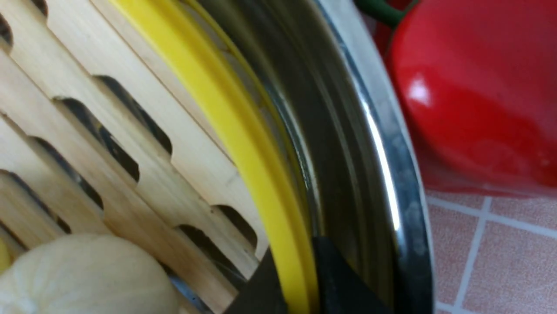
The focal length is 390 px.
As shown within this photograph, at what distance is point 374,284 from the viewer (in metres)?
0.110

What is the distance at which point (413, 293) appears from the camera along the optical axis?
0.330ft

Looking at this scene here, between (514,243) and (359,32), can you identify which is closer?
(359,32)

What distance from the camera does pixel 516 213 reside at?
15.8 cm

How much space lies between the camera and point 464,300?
16.1 centimetres

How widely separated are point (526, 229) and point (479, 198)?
0.070 feet

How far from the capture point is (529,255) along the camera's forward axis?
0.157 m

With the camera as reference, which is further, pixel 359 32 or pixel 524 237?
pixel 524 237

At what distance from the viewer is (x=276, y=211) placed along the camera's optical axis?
78mm

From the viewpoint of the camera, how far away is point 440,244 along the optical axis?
0.163m

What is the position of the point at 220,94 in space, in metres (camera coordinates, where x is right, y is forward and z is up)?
(-0.012, 0.073, 0.013)

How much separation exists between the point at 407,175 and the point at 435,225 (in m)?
0.073

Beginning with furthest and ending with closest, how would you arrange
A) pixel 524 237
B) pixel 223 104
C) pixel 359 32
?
pixel 524 237 → pixel 359 32 → pixel 223 104

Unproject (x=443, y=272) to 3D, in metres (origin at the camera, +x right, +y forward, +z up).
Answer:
(0.064, 0.163, -0.045)

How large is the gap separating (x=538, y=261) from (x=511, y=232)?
1.5 cm

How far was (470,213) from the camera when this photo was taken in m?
0.161

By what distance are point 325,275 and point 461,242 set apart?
0.094 meters

